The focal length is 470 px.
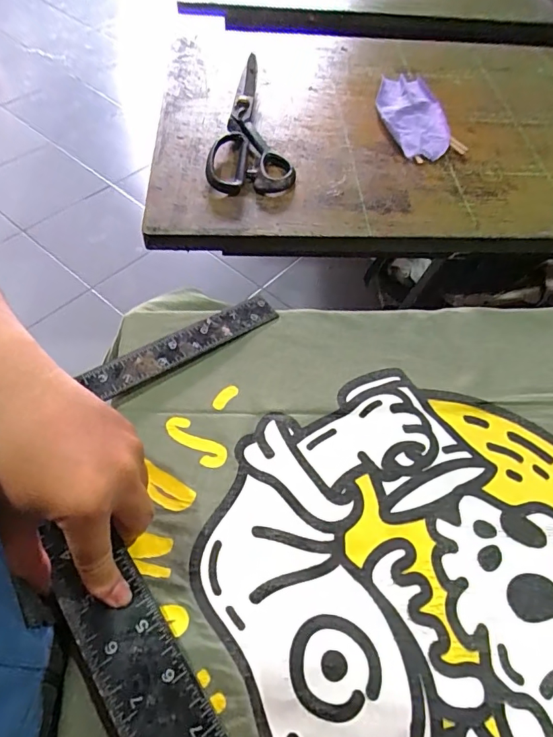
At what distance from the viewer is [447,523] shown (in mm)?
273

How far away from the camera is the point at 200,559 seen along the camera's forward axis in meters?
0.249

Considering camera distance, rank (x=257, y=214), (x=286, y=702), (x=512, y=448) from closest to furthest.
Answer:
(x=286, y=702)
(x=512, y=448)
(x=257, y=214)

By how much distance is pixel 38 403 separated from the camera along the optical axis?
0.204 metres

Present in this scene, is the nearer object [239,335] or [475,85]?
[239,335]

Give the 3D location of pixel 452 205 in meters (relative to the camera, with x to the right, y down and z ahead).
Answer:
(0.170, -0.158, 0.452)

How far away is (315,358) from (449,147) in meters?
0.325

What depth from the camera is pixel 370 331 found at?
13.79 inches

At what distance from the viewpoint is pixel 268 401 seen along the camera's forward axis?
1.014 ft

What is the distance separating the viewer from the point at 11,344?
0.706ft

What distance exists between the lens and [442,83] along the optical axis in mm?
591

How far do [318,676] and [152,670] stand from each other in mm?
79

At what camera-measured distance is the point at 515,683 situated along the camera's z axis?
0.757 feet

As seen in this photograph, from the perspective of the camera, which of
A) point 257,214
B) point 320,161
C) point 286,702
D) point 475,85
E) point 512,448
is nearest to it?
point 286,702

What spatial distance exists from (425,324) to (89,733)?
317 millimetres

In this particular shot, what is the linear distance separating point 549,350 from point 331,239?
0.197 m

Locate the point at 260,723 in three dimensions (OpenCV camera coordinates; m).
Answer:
(-0.007, 0.163, 0.214)

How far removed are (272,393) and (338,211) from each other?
21.5cm

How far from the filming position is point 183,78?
1.893ft

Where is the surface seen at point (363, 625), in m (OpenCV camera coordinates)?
(0.045, 0.132, 0.240)

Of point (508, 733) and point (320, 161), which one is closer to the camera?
point (508, 733)

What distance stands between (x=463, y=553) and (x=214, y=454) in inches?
6.10

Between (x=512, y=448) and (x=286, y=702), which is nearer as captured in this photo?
(x=286, y=702)
